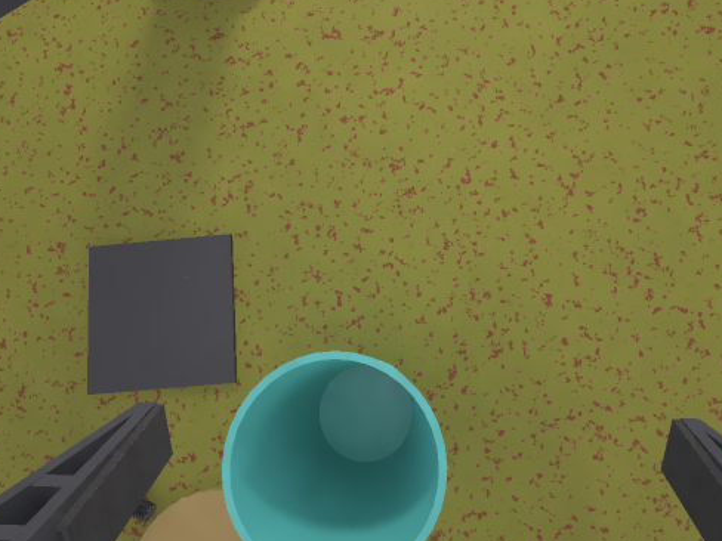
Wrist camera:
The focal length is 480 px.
Operator: Quick one: depth of the cup at x=335, y=470?
Robot: 26 centimeters
Operator: Need depth of the spot at x=329, y=442 from the camera.
Robot: 28 centimeters
Operator: Is it the case that the spot at x=141, y=253 lies farther from the camera than the spot at x=638, y=466?
Robot: yes
Operator: How far is the tile at x=162, y=315 from where the picture was taken?
Robot: 30 centimeters
